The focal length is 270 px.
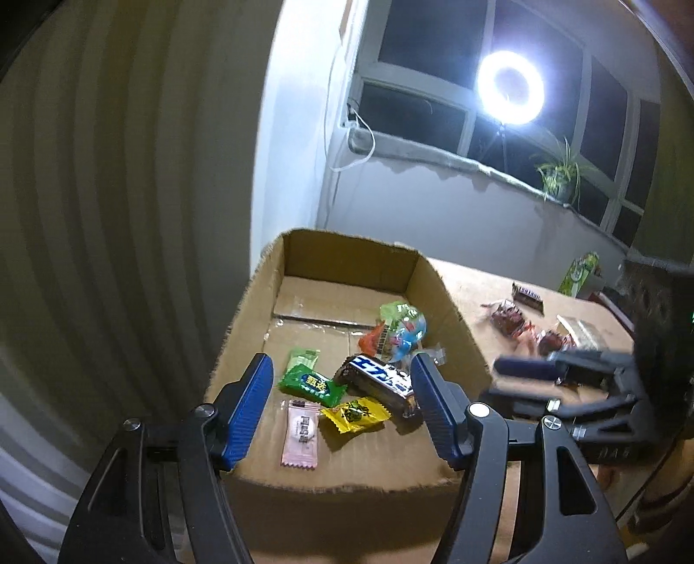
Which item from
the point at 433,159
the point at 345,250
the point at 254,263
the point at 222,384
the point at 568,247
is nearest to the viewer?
the point at 222,384

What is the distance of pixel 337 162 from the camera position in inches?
28.23

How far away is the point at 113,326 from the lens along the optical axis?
7.20 inches

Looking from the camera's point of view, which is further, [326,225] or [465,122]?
[465,122]

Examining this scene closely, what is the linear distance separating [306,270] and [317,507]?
249 millimetres

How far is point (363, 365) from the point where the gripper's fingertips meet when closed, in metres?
0.070

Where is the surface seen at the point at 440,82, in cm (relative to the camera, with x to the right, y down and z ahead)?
(55.4, -115.5, 107.5)

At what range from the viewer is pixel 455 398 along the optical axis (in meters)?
0.081

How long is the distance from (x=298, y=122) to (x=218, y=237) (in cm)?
18.5

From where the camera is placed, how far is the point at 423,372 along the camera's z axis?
10.1 cm

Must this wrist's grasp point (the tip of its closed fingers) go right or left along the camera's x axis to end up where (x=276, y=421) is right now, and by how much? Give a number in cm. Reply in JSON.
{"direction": "left", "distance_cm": 4.3}

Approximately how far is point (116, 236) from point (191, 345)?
13.8 cm

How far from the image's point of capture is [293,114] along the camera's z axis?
0.233m

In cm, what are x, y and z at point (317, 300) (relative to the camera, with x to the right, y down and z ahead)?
(-2.5, 1.0, 28.6)

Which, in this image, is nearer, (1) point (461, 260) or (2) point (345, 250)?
(2) point (345, 250)

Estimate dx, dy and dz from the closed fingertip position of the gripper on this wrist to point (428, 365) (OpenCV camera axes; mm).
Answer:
(36, -4, -28)

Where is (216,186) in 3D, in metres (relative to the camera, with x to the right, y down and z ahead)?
(-0.084, -0.070, 0.157)

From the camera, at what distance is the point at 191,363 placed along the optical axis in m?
0.267

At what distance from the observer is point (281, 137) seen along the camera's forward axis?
0.698 ft

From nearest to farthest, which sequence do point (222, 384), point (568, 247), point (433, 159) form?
point (222, 384) → point (433, 159) → point (568, 247)

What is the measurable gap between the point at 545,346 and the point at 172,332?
447 mm

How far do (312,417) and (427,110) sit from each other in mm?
1608

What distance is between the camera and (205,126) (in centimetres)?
13.3

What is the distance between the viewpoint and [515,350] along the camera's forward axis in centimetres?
27.8

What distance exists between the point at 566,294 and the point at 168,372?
1358mm

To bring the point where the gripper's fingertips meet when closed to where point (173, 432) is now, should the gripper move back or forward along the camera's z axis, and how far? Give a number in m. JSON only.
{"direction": "back", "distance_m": 0.066}

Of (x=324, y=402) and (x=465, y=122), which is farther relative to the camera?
(x=465, y=122)
